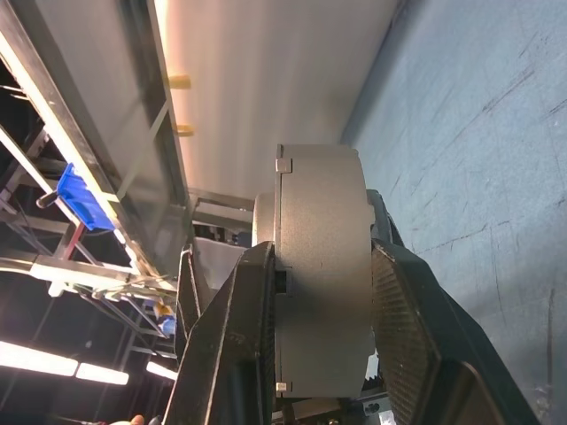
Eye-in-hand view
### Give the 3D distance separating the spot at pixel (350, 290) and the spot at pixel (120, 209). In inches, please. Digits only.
23.9

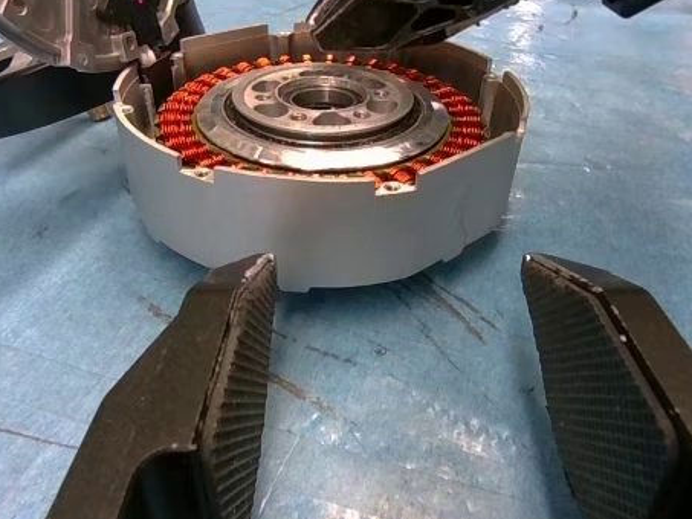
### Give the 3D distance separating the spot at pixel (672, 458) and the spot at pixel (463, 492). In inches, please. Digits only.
1.6

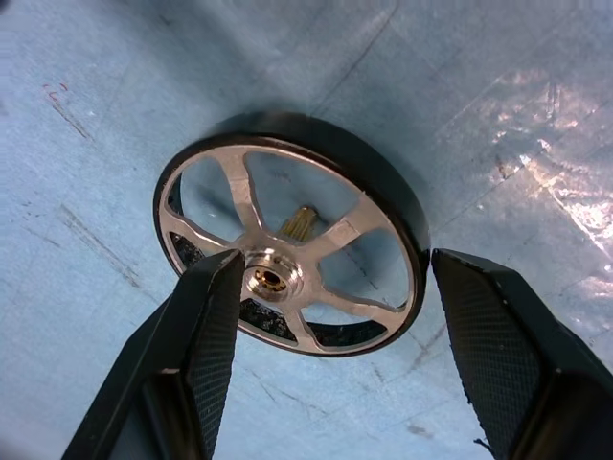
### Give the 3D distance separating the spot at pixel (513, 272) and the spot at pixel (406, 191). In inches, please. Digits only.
1.5

